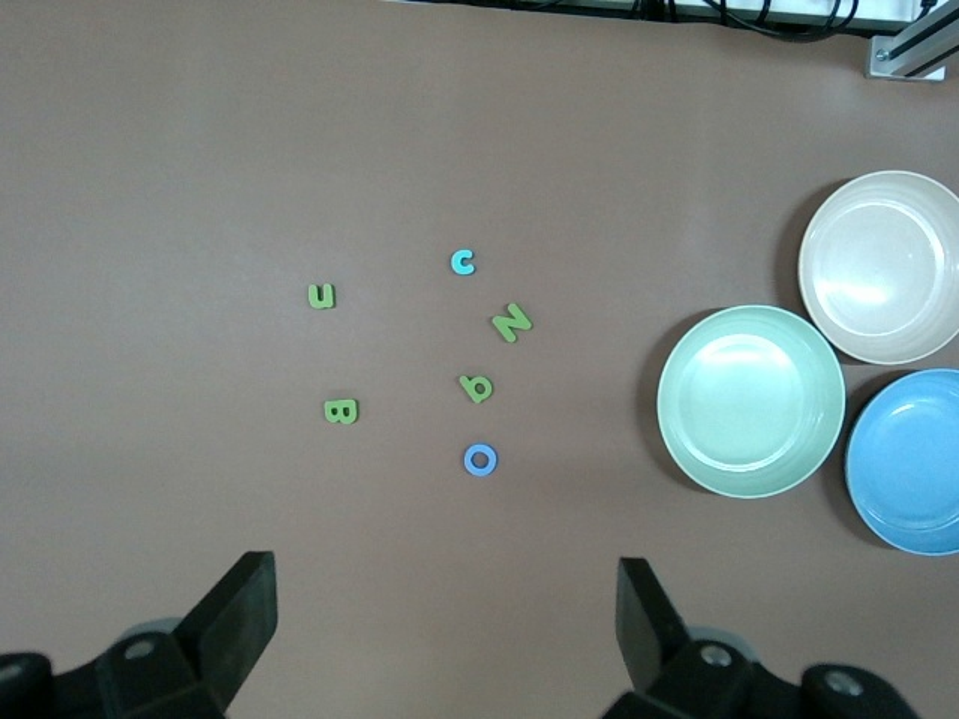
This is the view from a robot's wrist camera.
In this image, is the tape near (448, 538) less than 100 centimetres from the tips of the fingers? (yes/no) no tape in this image
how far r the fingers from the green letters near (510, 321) 44.0 centimetres
